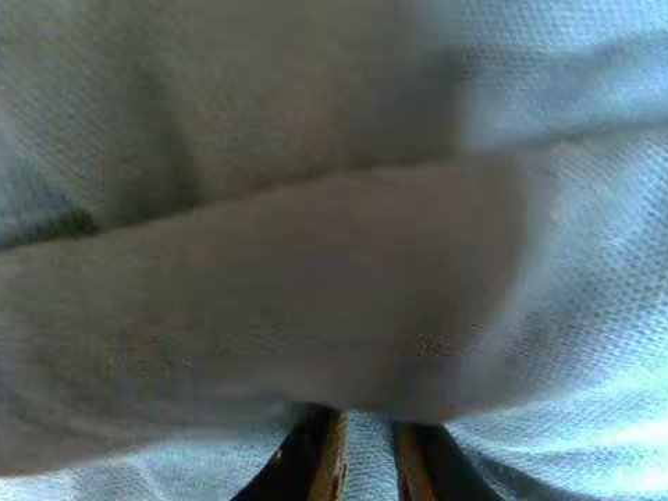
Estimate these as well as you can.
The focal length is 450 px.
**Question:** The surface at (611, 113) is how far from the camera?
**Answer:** About 7.3 centimeters

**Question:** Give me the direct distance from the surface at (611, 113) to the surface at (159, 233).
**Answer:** About 8.3 centimeters

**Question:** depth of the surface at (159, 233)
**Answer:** About 8.6 centimeters

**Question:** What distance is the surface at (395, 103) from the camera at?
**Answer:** About 7.9 centimeters

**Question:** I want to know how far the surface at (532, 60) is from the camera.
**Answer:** About 7.2 centimeters

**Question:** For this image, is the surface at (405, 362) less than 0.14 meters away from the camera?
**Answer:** Yes

